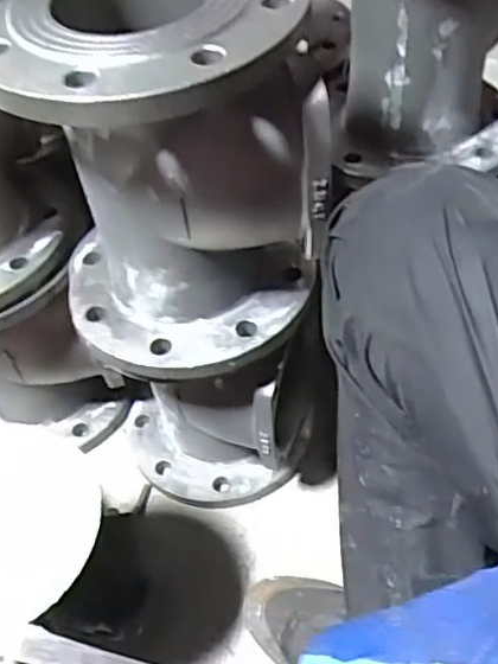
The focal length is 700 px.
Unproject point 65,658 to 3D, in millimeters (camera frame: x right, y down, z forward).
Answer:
(-59, 106, 225)

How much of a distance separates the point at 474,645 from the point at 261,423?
0.43m

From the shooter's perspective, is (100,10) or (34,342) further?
(34,342)

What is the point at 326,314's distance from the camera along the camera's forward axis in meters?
0.45

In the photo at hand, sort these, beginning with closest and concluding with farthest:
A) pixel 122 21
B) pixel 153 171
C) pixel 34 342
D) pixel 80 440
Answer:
pixel 153 171 → pixel 122 21 → pixel 34 342 → pixel 80 440

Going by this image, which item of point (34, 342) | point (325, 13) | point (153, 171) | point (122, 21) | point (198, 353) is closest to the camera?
point (153, 171)

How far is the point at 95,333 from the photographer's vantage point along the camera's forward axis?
56.6 centimetres

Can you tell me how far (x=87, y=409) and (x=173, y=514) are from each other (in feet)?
0.54

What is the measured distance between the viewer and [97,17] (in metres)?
0.49

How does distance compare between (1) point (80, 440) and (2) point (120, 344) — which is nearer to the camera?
(2) point (120, 344)

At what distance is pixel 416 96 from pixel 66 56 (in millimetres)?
369

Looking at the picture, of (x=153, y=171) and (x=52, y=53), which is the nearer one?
(x=52, y=53)

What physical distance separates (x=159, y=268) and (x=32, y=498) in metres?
0.19

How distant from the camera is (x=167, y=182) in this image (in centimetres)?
45.4

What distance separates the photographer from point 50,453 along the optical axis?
54.4cm

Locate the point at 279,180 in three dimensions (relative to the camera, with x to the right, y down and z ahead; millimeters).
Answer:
(20, -98, 461)

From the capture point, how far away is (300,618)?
62.3 centimetres

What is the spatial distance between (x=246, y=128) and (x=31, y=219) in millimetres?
305

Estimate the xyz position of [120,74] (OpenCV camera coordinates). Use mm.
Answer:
(-68, -136, 378)

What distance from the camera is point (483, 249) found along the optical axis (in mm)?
385

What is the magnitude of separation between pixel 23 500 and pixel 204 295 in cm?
20.5

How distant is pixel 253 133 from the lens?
1.461 feet

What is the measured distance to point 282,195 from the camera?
18.47 inches
